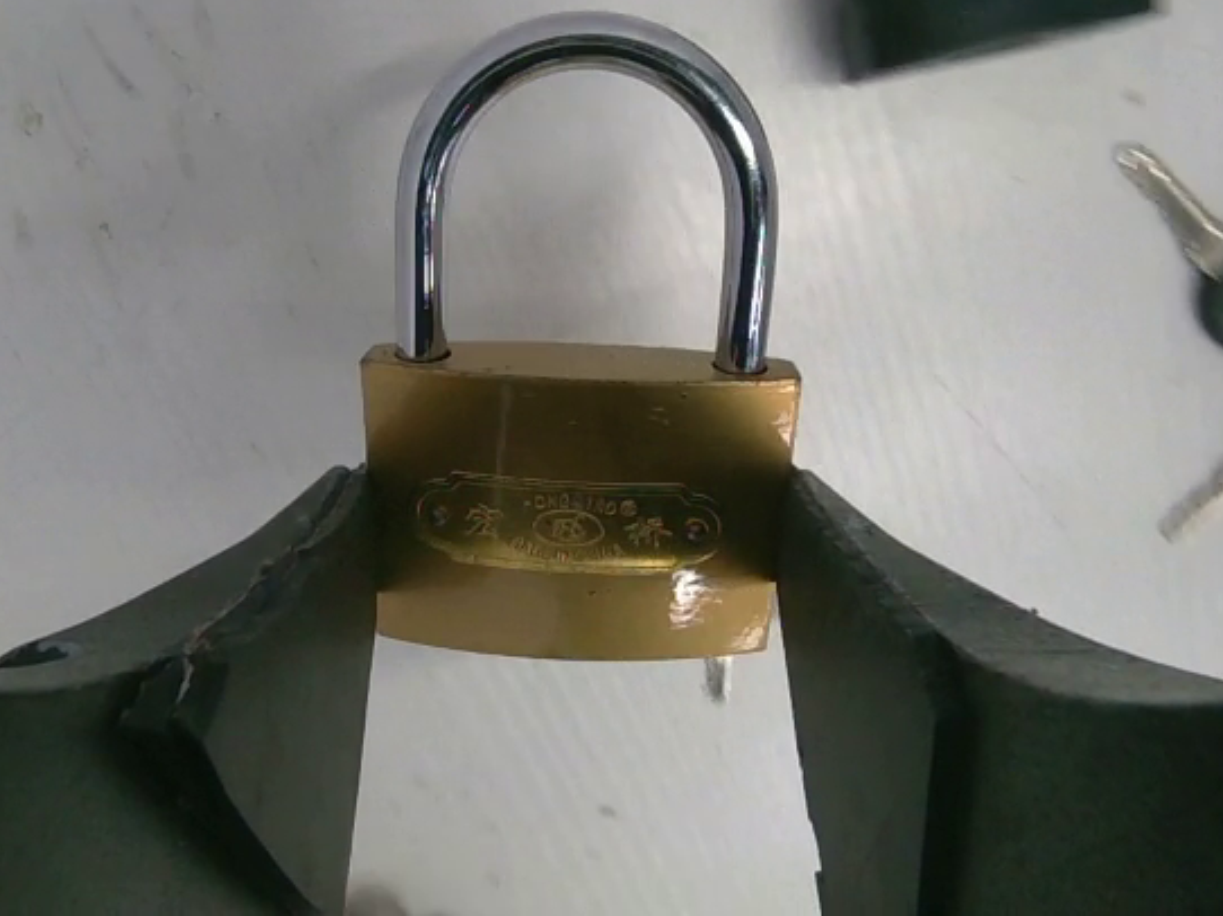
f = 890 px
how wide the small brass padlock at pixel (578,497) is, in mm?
55 millimeters
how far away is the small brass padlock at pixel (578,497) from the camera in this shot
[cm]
13.3 centimeters
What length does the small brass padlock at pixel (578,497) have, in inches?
3.8 inches
